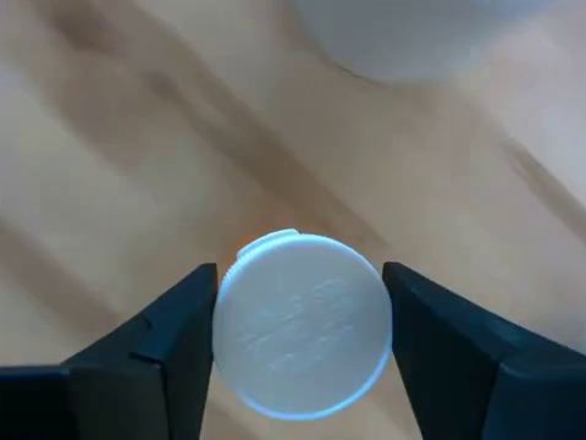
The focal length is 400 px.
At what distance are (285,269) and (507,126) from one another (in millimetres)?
132

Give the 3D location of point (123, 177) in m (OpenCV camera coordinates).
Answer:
(-0.067, -0.017, 0.156)

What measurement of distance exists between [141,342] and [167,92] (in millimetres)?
119

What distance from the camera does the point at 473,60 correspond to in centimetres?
16.6

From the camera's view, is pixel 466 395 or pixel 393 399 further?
pixel 393 399

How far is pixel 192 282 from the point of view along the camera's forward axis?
0.09m

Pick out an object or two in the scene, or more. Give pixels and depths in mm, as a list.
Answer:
- white bottle cap [302,329]: 90 mm

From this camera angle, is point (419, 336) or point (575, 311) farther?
point (575, 311)

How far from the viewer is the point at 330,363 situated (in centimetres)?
9.1

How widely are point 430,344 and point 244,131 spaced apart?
0.11 metres

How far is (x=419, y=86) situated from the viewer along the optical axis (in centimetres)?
16.6

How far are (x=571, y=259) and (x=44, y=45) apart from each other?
0.23m

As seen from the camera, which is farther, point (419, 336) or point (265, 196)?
point (265, 196)

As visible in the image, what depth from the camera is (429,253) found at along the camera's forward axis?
168 mm

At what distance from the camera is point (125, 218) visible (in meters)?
0.16

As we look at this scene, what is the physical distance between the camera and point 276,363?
9.0 centimetres

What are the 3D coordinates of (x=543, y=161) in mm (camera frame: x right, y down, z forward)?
(105, -24, 172)

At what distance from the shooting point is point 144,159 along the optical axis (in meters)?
0.16
